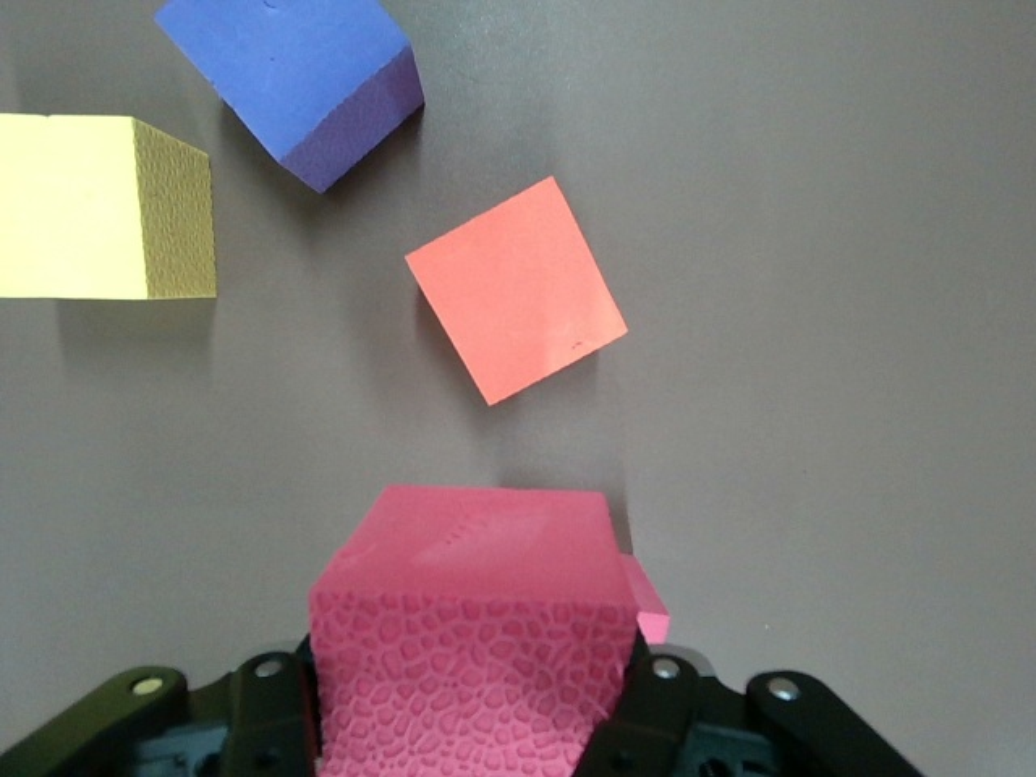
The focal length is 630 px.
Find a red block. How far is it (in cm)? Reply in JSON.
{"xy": [470, 567], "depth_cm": 12.2}
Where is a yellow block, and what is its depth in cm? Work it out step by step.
Position in the image: (97, 208)
Edges: (108, 115), (108, 298)
Apparent span = 298 - 115 = 183 px
Real span ~ 6.0 cm
Distance = focal length * real span / apparent span = 630 * 6.0 / 183 = 20.7 cm
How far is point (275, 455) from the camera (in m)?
0.289
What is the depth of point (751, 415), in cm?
30.1
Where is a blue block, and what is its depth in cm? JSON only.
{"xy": [300, 73], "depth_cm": 20.9}
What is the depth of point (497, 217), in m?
0.221
